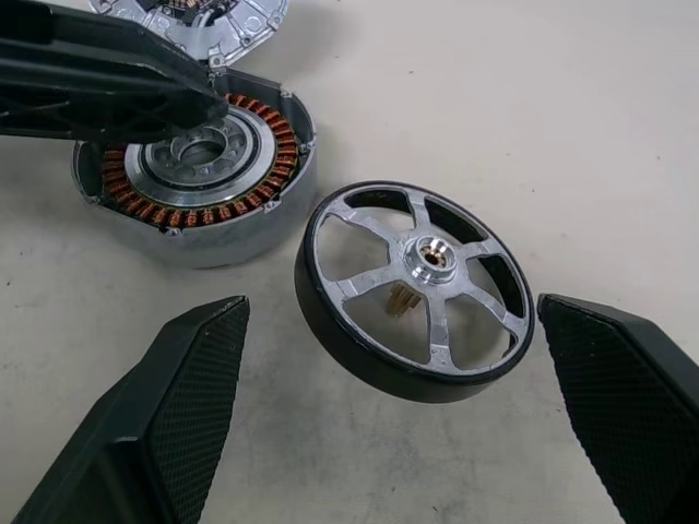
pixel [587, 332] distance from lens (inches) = 3.2
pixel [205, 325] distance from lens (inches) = 3.1
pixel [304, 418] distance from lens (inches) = 5.2
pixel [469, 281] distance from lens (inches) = 5.2
